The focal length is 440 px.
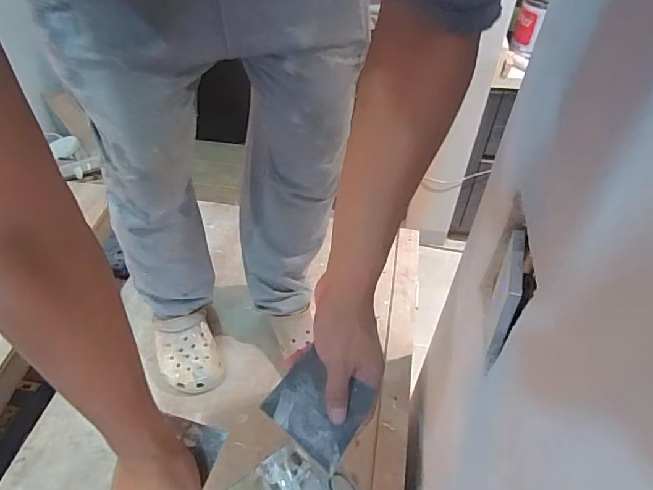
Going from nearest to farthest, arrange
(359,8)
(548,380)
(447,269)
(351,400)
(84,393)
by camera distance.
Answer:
(548,380), (84,393), (351,400), (359,8), (447,269)

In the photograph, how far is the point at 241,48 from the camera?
0.508 m

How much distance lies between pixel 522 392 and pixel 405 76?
267 mm

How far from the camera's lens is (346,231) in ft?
1.312

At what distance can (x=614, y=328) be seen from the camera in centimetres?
24.8

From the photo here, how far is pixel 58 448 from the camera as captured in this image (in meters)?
0.750

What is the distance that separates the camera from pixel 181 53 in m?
0.488

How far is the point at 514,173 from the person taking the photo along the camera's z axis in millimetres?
457

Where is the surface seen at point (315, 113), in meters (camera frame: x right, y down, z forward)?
(-0.015, -0.171, 0.562)

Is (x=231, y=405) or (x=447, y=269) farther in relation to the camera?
(x=447, y=269)

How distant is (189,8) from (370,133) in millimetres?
270

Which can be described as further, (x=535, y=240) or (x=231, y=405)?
(x=231, y=405)

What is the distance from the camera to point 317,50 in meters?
0.532

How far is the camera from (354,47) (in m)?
0.556

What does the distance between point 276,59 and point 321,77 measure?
6.0cm

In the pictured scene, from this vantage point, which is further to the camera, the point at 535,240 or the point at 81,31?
the point at 81,31

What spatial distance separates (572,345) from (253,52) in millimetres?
445

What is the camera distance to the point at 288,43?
20.44 inches

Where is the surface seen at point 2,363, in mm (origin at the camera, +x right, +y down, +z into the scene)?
(-810, 295, 1063)

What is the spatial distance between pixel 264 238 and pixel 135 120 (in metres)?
0.341

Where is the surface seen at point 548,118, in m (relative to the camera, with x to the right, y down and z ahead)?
(0.188, -0.108, 0.380)

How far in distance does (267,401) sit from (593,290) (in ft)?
1.057

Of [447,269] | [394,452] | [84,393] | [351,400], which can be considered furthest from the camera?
[447,269]
